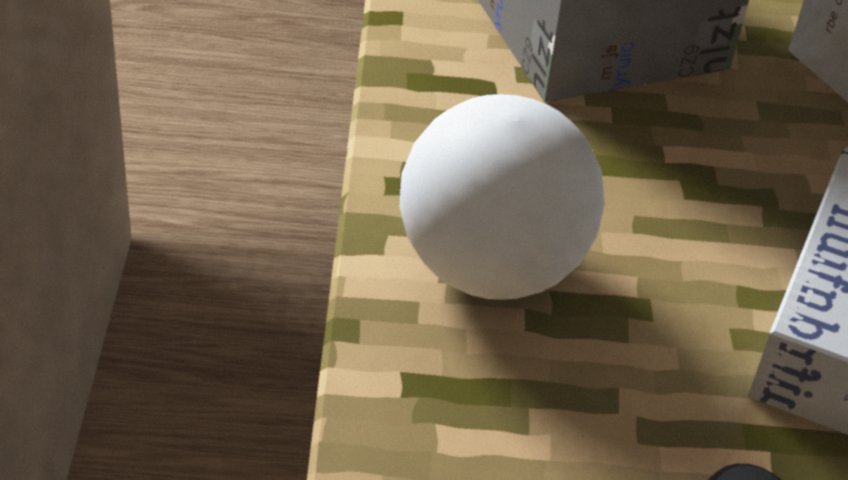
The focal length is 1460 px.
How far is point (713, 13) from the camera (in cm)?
48.2
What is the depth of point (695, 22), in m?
0.482
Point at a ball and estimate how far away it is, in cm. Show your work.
Position in the image: (502, 197)
Opposite edges: (430, 269), (574, 125)
Span in pixels = √((574 − 430)² + (269 − 125)²) = 204 px
Real span ≈ 5.5 cm
Depth = focal length × real span / span in pixels = 1460 × 5.5 / 204 = 39.4 cm
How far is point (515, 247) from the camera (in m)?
0.381
